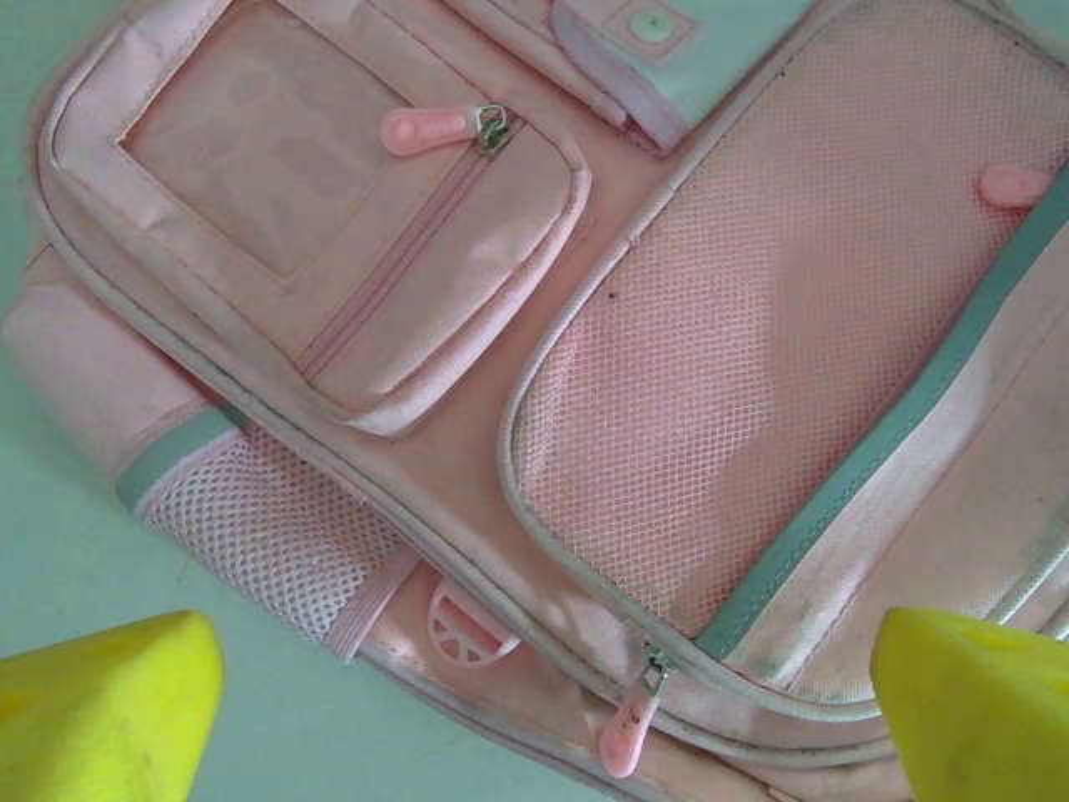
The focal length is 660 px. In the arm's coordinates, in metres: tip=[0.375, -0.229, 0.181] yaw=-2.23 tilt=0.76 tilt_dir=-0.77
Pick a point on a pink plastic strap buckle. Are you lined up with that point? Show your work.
Pink plastic strap buckle: at (470, 639)
Going straight down, the gripper lands at: (512, 625)
Gap right in the picture ≈ -0.013 m
Gap up in the picture ≈ -0.003 m
Picture right, in the arm's axes = (cos(yaw), sin(yaw)) = (cos(-2.23), sin(-2.23)) = (-0.612, -0.790)
Picture up, in the arm's axes = (-sin(yaw), cos(yaw)) = (0.790, -0.612)
Move = gap right · picture right + gap up · picture up = -0.013 · (-0.612, -0.790) + (-0.003) · (0.790, -0.612) = (0.006, 0.012) m
Target = tip + move = (0.375, -0.229) + (0.006, 0.012) = (0.381, -0.217) m
Length of the move = √(0.006² + 0.012²) = 0.013 m
Lined up (within 0.02 m)? 0.013 < 0.02, so yes
